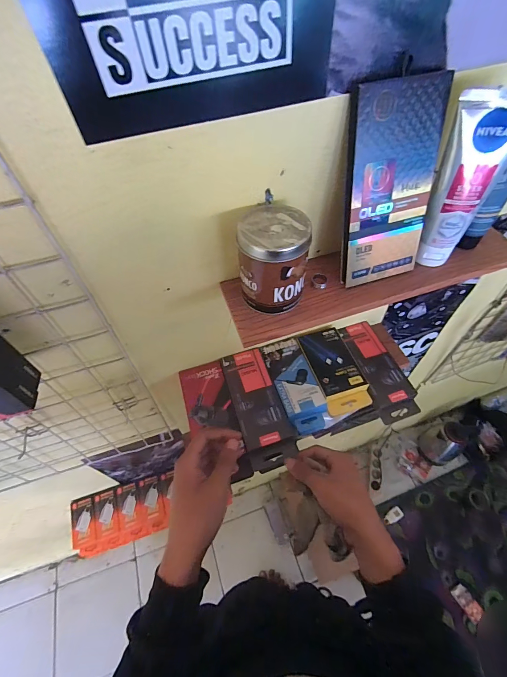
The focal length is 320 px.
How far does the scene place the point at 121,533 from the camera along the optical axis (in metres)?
0.792

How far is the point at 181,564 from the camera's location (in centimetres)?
31.9

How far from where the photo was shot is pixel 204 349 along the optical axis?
0.528 metres

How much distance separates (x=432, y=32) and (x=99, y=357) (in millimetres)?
490

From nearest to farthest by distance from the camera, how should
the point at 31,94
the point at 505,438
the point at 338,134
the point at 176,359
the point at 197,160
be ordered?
the point at 31,94
the point at 197,160
the point at 338,134
the point at 176,359
the point at 505,438

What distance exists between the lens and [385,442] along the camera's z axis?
1442 millimetres

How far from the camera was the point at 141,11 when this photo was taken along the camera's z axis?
0.678 ft

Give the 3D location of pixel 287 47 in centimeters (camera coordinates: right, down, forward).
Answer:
(2.6, -22.4, 24.6)

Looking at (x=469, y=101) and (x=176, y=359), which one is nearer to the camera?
(x=469, y=101)

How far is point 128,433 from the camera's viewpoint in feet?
2.048

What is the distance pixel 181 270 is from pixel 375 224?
0.228m

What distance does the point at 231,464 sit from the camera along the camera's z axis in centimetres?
37.9

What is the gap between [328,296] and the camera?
38.6cm

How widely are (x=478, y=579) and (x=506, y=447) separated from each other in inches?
23.71

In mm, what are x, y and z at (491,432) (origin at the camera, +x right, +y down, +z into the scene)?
(1061, 419, 1423)

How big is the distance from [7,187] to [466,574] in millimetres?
1699

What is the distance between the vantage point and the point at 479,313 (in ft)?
2.472

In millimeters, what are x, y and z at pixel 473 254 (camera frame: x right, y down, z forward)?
(297, -113, 430)

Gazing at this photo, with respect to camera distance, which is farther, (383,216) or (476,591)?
(476,591)

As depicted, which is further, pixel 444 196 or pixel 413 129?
pixel 444 196

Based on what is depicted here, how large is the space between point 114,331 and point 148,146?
0.737ft

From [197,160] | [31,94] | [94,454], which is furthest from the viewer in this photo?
[94,454]

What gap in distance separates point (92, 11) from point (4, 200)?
15.1cm
